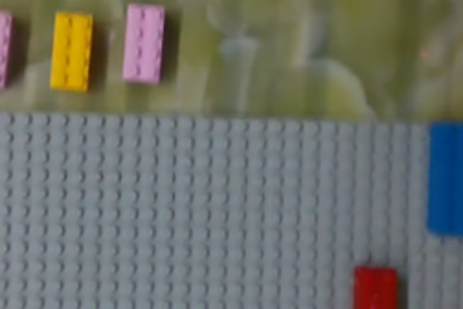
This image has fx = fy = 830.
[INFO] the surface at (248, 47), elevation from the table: 0 millimetres
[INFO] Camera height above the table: 366 millimetres
